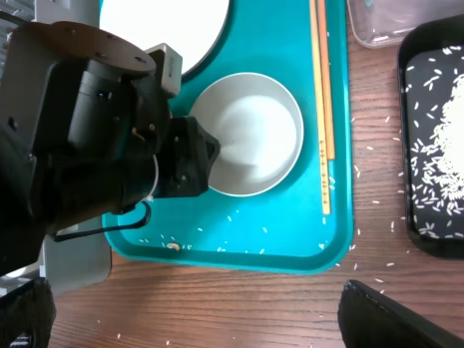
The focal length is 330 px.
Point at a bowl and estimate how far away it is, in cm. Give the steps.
Position in the image: (244, 110)
Opposite edges: (235, 73), (265, 190)
Apparent size = √((265 − 235)² + (190 − 73)²) = 121 px
Actual size ≈ 12.0 cm
Depth = focal length × actual size ÷ apparent size = 330 × 12.0 ÷ 121 = 32.7 cm
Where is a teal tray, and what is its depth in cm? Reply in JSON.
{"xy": [302, 243], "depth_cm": 33.1}
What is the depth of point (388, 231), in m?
0.299
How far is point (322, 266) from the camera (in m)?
0.307
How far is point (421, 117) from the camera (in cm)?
28.5
